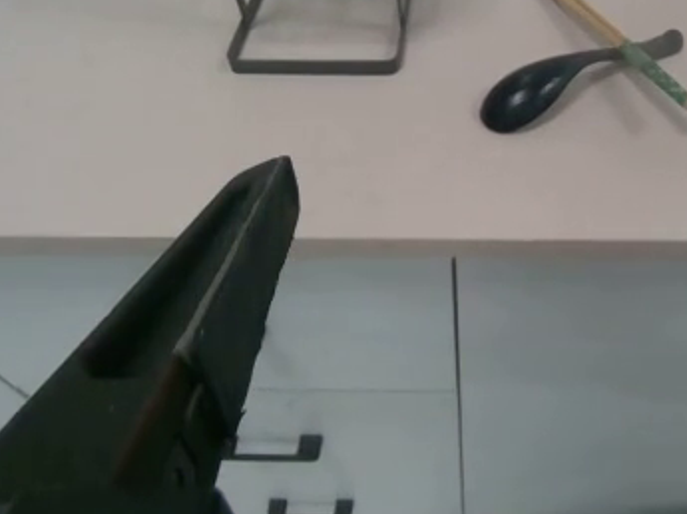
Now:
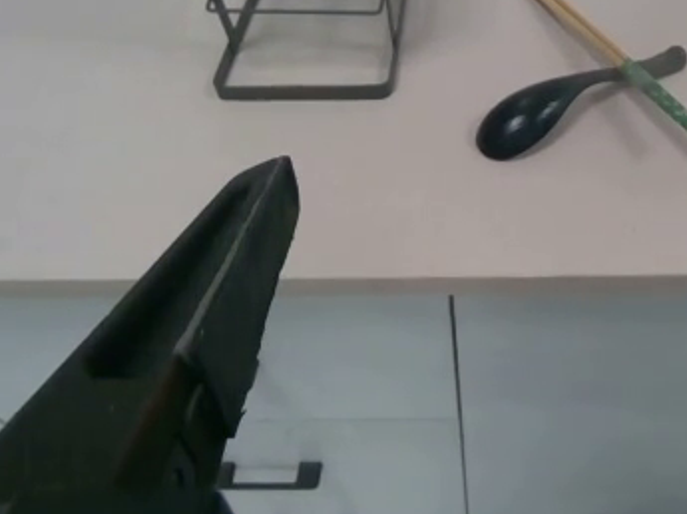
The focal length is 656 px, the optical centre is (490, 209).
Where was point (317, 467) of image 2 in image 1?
[318, 440]
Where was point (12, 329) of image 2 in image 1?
[30, 289]
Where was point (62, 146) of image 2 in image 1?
[81, 113]
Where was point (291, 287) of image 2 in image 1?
[302, 249]
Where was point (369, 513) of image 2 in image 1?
[366, 490]
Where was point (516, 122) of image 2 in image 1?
[518, 97]
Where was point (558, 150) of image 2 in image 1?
[559, 124]
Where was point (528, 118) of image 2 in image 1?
[530, 93]
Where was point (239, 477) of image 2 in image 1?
[241, 448]
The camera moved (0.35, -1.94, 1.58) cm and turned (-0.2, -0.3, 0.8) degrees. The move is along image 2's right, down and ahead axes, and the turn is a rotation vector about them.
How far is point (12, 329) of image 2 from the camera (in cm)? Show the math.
In image 1: (30, 289)
Lens distortion: small
Without the rotation = (30, 289) rotated by (0.2, 0.3, -0.8) degrees = (36, 293)
Shift in y = 293 − 329 = -36 px
Pixels from centre = 293 − 209 = 84 px
Depth = (focal length × move down − pixels from centre × move ahead) / shift = (656 × (-1.94) − 84 × 1.58) / (-36) = (-1272.64 − 132.72) / (-36) = -1405.36 / (-36) = 39.0 cm
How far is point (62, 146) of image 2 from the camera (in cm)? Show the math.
In image 1: (81, 113)
Lens distortion: small
Without the rotation = (81, 113) rotated by (0.2, 0.3, -0.8) degrees = (84, 117)
Shift in y = 117 − 146 = -29 px
Pixels from centre = 117 − 209 = -92 px
Depth = (focal length × move down − pixels from centre × move ahead) / shift = (656 × (-1.94) − (-92) × 1.58) / (-29) = (-1272.64 − (-145.36)) / (-29) = -1127.28 / (-29) = 38.9 cm
